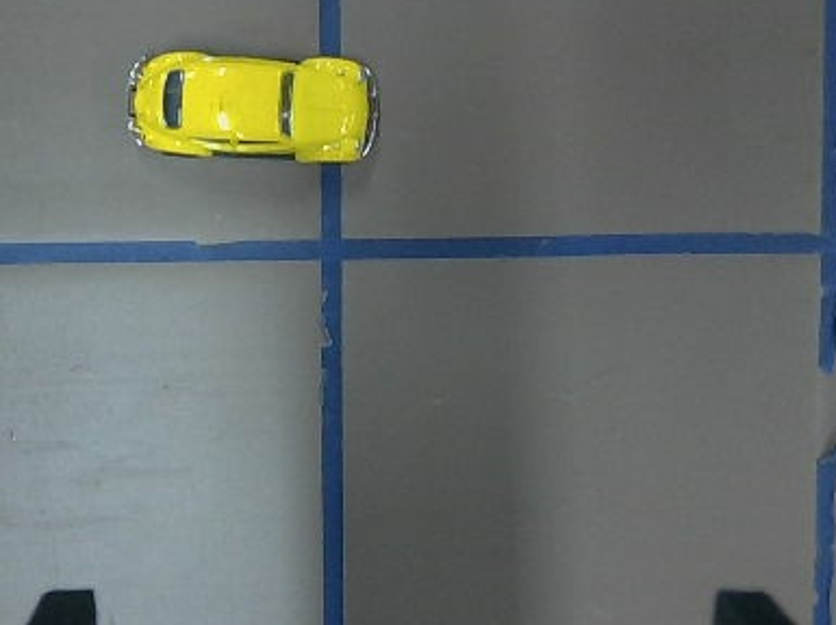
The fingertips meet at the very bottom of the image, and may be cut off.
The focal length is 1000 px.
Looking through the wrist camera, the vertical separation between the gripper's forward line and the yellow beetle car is 90 millimeters up.
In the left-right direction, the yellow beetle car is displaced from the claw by 17 millimeters left.
